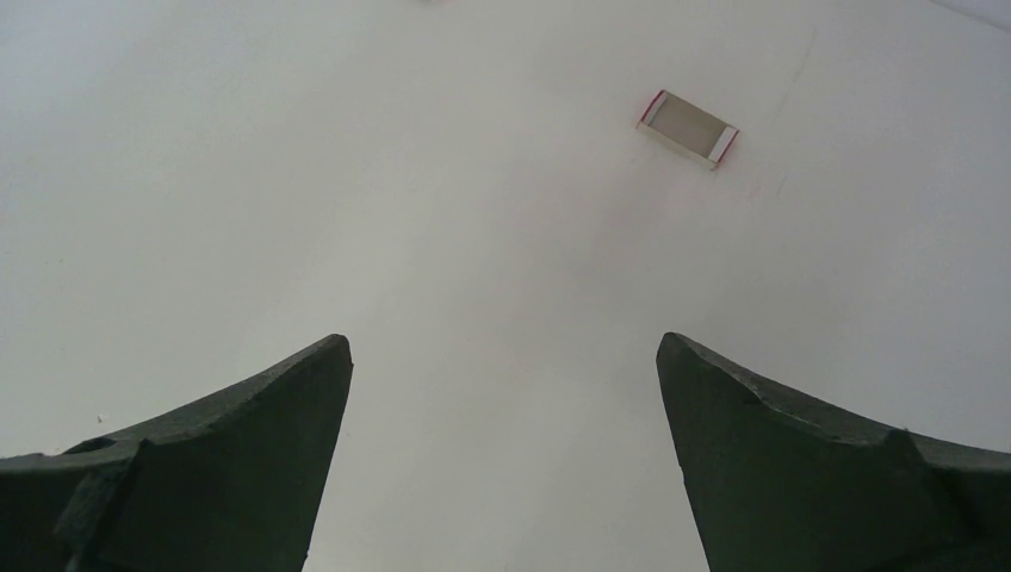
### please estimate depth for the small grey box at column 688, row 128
39.7 centimetres or so.

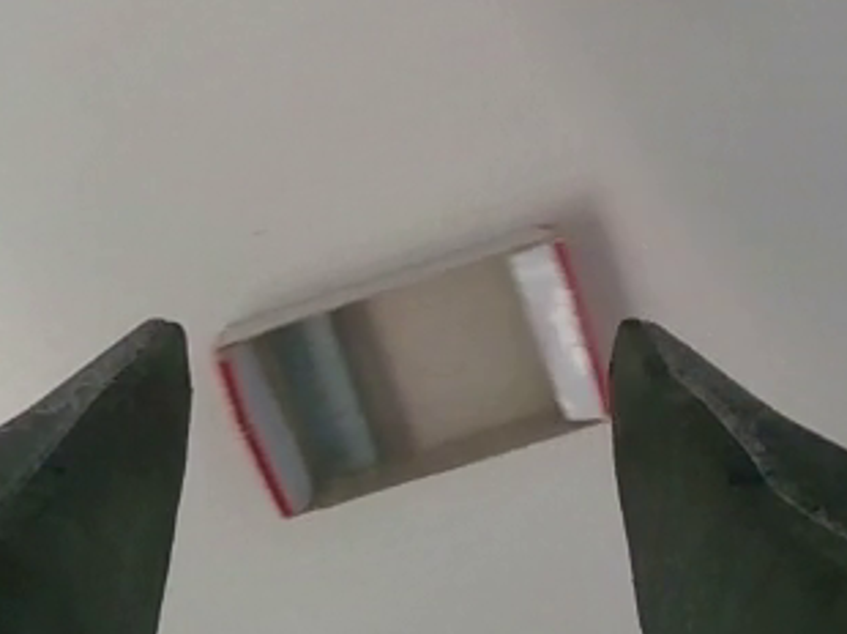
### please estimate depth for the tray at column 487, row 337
22.7 centimetres or so.

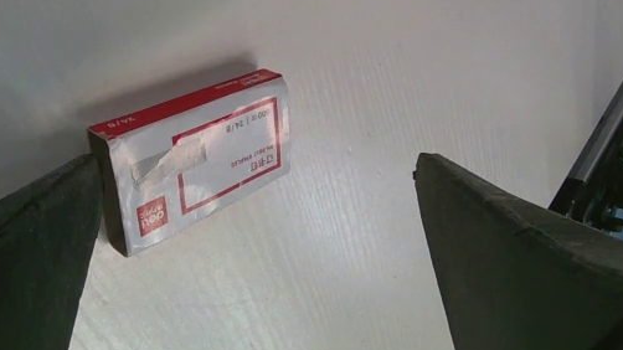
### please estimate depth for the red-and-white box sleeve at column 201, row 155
16.4 centimetres or so.

